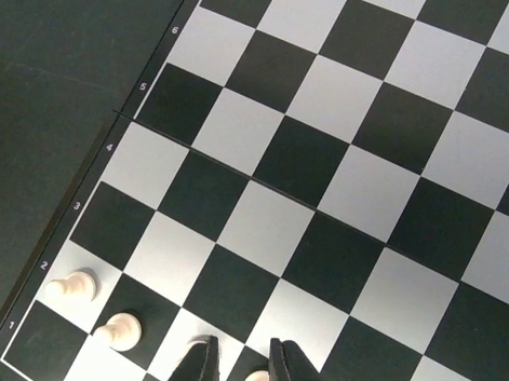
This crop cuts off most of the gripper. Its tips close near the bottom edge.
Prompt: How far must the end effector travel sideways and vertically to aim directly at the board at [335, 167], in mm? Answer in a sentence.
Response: You'd go 40 mm right and 12 mm up.

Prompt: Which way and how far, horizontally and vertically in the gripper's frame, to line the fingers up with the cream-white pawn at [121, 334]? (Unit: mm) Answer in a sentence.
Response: The gripper should go 49 mm left and 47 mm down.

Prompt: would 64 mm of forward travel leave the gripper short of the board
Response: Yes

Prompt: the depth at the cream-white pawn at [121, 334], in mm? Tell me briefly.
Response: Roughly 174 mm from the viewpoint.

